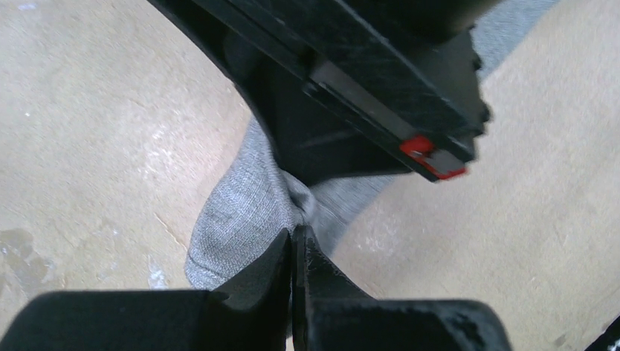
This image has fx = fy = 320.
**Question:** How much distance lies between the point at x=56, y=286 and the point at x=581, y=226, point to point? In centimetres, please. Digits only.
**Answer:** 31.5

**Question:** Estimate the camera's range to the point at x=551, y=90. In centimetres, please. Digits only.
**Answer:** 16.8

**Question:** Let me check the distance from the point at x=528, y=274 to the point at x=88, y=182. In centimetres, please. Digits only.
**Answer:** 26.3

